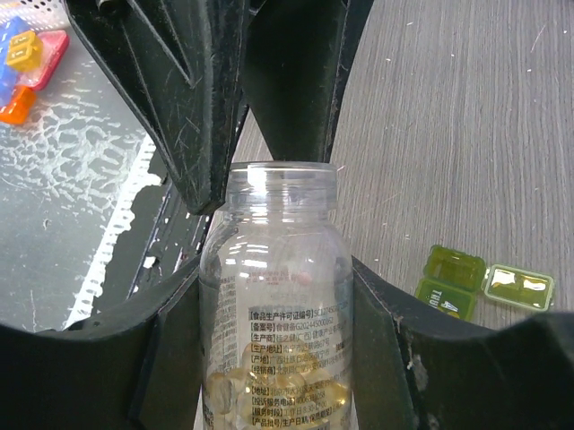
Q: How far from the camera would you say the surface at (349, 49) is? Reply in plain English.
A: I'd estimate 12.4 centimetres.
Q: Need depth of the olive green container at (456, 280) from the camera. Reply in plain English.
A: 26.5 centimetres, roughly.
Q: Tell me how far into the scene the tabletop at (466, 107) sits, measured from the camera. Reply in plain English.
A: It's about 34.1 centimetres away.
